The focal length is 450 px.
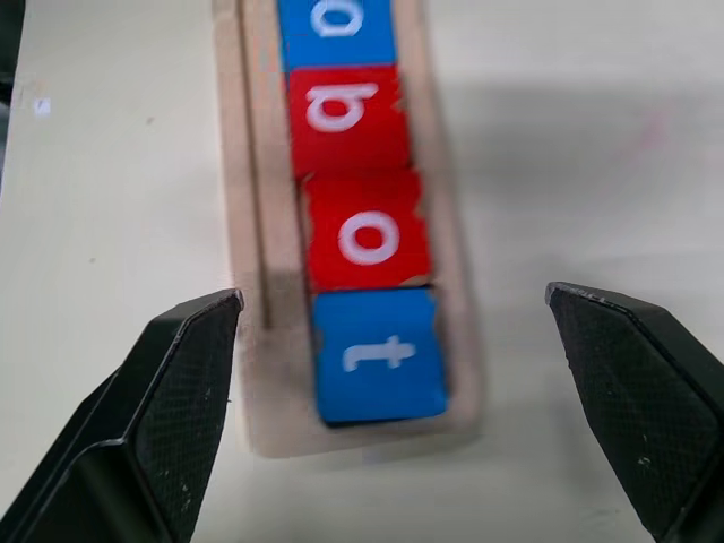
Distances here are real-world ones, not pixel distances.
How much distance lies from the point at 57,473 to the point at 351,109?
0.11 m

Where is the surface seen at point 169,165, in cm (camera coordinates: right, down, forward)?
(-5.6, -3.1, 13.2)

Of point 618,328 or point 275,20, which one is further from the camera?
point 275,20

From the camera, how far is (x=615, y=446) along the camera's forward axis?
0.08 m

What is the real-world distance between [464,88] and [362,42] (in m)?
0.04

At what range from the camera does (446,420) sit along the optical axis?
118mm

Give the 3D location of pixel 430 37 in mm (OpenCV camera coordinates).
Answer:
(23, -75, 143)

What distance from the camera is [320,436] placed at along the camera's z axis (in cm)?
11.4

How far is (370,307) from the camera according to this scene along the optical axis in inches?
4.45

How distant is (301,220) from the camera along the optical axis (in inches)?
4.88

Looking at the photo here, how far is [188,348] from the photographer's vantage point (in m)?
0.07

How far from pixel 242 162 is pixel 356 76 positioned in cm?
4.1

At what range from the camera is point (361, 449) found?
0.375 ft

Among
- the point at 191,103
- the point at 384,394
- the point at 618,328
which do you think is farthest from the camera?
the point at 191,103

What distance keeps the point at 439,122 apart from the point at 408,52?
0.02 meters

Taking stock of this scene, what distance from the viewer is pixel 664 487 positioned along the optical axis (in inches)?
2.61

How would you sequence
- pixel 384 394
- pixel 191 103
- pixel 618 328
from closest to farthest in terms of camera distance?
pixel 618 328 < pixel 384 394 < pixel 191 103

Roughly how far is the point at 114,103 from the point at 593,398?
0.496 ft

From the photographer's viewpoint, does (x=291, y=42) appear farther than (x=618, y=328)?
Yes

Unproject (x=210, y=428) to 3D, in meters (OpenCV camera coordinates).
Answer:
(-0.026, 0.028, 0.080)

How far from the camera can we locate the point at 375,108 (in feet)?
0.41

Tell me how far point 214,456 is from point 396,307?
0.177 feet

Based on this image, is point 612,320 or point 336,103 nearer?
point 612,320
